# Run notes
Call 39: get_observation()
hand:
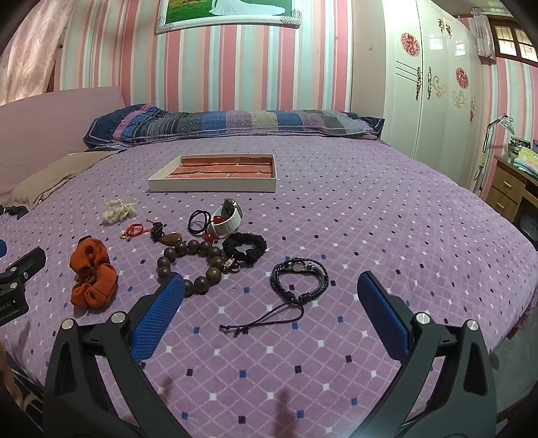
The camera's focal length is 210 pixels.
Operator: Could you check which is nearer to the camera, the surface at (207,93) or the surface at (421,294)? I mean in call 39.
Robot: The surface at (421,294)
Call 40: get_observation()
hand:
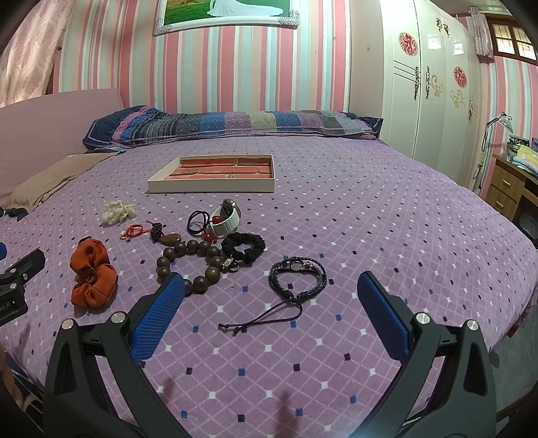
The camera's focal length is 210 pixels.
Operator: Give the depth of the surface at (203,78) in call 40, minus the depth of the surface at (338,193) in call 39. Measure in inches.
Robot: 39.4 inches
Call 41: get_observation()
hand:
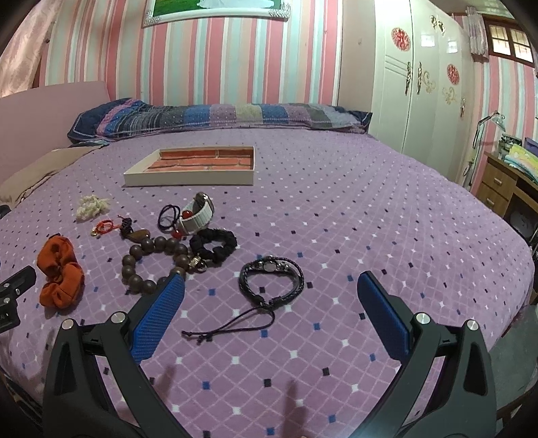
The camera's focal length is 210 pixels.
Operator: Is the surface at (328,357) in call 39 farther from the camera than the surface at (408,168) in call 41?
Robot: No
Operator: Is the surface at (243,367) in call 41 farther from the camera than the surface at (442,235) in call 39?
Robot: No
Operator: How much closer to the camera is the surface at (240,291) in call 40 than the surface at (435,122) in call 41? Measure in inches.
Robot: 42.2 inches
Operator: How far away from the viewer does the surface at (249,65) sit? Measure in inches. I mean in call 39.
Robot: 58.5 inches
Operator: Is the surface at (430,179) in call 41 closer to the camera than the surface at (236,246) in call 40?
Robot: No
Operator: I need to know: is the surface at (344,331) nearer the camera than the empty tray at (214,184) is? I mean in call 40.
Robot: Yes
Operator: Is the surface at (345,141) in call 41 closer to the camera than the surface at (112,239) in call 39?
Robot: No
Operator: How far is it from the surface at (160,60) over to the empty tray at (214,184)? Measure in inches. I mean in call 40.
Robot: 72.9 inches
